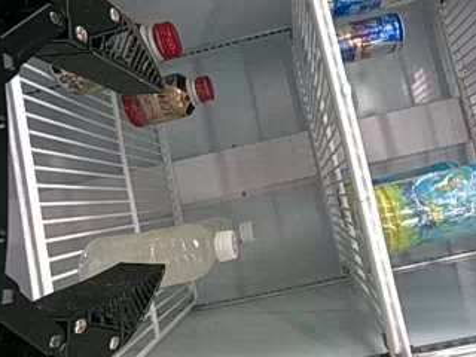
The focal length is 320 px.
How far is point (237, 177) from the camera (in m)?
0.603
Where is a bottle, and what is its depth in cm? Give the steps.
Position in the image: (152, 109)
Opposite edges: (128, 118), (211, 80)
Apparent size = √((211 - 128)² + (118 - 80)²) = 91 px
True size ≈ 13.1 cm
Depth = focal length · true size / apparent size = 320 · 13.1 / 91 = 46.1 cm
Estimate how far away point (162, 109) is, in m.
0.462
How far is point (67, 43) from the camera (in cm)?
12.1
